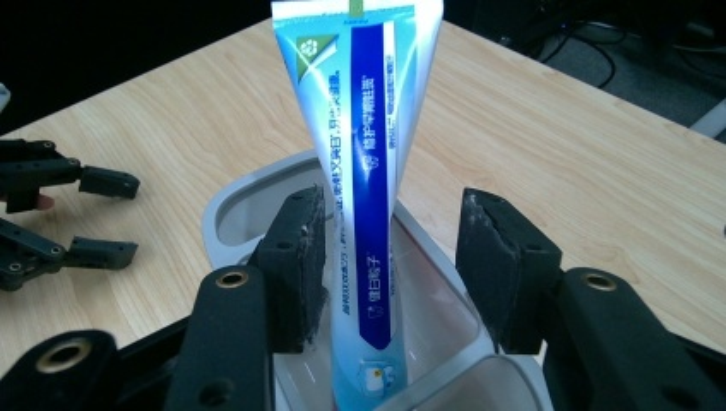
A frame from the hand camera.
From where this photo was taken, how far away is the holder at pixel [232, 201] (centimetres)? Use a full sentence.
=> The camera sees the holder at pixel [232, 201] at a depth of 16.3 centimetres.
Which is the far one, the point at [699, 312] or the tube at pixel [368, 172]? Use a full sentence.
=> Measured from the camera, the farther of the point at [699, 312] and the tube at pixel [368, 172] is the point at [699, 312].
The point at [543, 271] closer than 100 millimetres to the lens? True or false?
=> True
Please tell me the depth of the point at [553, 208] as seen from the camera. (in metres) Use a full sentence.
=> In camera coordinates, the point at [553, 208] has a depth of 0.284 metres.
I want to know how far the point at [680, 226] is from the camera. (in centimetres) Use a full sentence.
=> The point at [680, 226] is at a depth of 26.8 centimetres.
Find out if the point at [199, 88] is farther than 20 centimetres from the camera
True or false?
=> True
